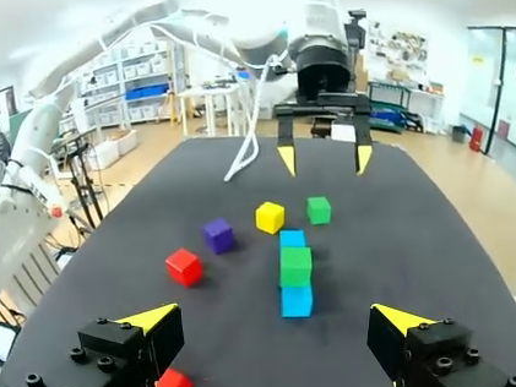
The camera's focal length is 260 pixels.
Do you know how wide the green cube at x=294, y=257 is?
~2.9 cm
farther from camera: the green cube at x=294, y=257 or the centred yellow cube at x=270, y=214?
the centred yellow cube
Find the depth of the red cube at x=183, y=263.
~28.0 cm
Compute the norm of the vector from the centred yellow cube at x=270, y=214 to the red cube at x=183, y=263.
~14.3 cm
